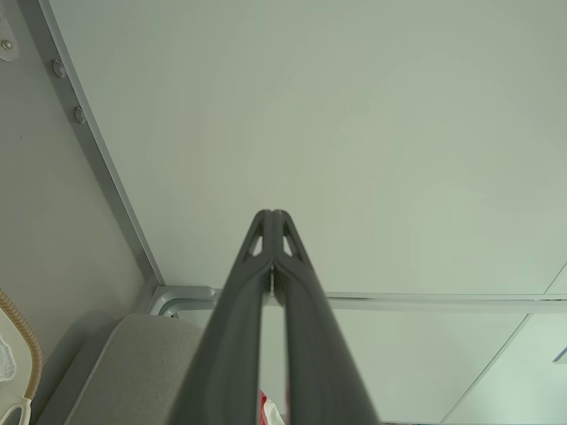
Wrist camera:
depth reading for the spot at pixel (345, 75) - 50.3 cm
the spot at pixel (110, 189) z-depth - 73.4 cm
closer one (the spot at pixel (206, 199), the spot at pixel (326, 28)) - the spot at pixel (326, 28)
